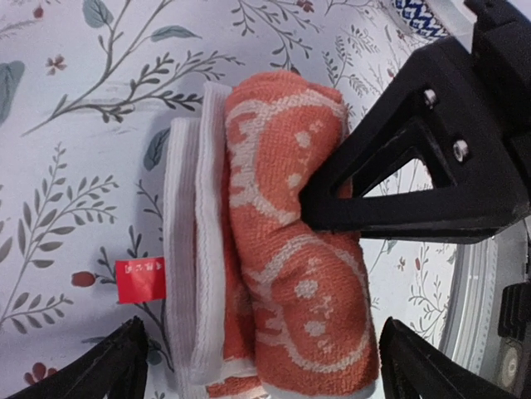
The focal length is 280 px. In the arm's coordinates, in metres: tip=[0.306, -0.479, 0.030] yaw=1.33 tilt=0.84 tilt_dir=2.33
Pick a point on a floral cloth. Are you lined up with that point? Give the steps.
Floral cloth: pixel (98, 74)
Going straight down, the gripper lands at: (262, 338)
Gap right in the image: about -0.070 m
Gap up in the image: about 0.105 m
Image right, in the arm's axes = (cos(yaw), sin(yaw)) = (cos(1.33), sin(1.33)) = (0.238, 0.971)
Image up, in the arm's axes = (-sin(yaw), cos(yaw)) = (-0.971, 0.238)
Move = gap right * image right + gap up * image up = -0.070 * (0.238, 0.971) + 0.105 * (-0.971, 0.238) = (-0.119, -0.043) m
Target = tip + move = (0.306, -0.479) + (-0.119, -0.043) = (0.187, -0.522) m
Distance to move = sqrt((-0.119)^2 + (-0.043)^2) = 0.127 m
Lined up (within 0.02 m)? 0.127 >= 0.02, so no
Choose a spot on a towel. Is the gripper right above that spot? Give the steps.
Towel: pixel (304, 276)
Going straight down, the gripper lands at: (262, 338)
Gap right in the image: about 0.004 m
Gap up in the image: about 0.024 m
Image right, in the arm's axes = (cos(yaw), sin(yaw)) = (cos(1.33), sin(1.33)) = (0.238, 0.971)
Image up, in the arm's axes = (-sin(yaw), cos(yaw)) = (-0.971, 0.238)
Move = gap right * image right + gap up * image up = 0.004 * (0.238, 0.971) + 0.024 * (-0.971, 0.238) = (-0.022, 0.010) m
Target = tip + move = (0.306, -0.479) + (-0.022, 0.010) = (0.284, -0.469) m
Distance to move = sqrt((-0.022)^2 + 0.010^2) = 0.024 m
Lined up (within 0.02 m)? 0.024 >= 0.02, so no
